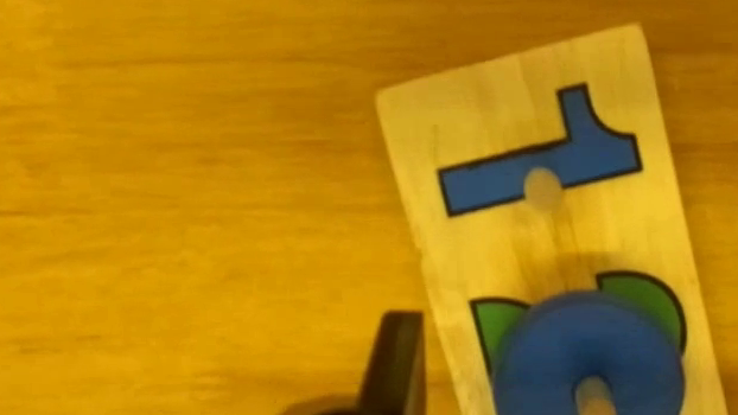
pixel [39, 237] vs the slim wooden peg @ [595, 410], which is further away pixel [39, 237]
How far from the camera would you say pixel [103, 376] is? Answer in inches. No need to be exact. Leave out the unit. 8
How far away from the viewer does the pale wooden peg stand @ [504, 106] sit? Answer in inches. No need to be exact. Leave out the unit. 7
Looking at this photo, what's the depth of pixel [560, 158]? Answer in inches. No need to be exact. Leave out the unit. 7
The slim wooden peg @ [595, 410] and pixel [103, 376]: distance? Answer in inches. No need to be exact. Leave out the unit. 4
Determine the distance from pixel [36, 85] to the pale wooden peg stand @ [504, 106]. Answer in inches. No need to be exact. Leave out the unit. 4
